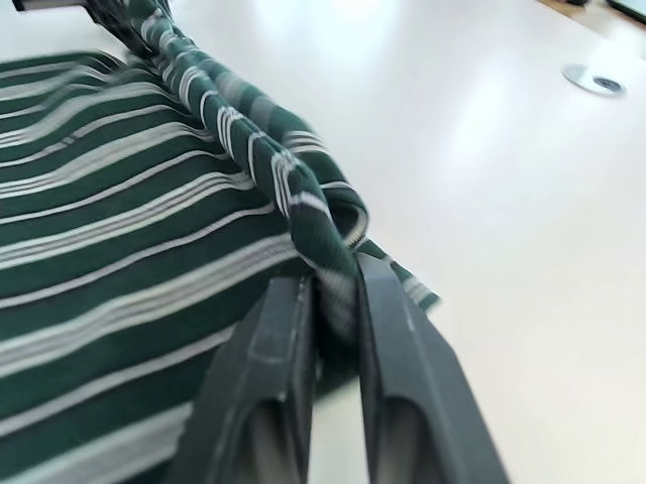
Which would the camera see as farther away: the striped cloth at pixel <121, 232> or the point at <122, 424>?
Comparing how far the striped cloth at pixel <121, 232> and the point at <122, 424> are from the camera, the farther is the striped cloth at pixel <121, 232>.
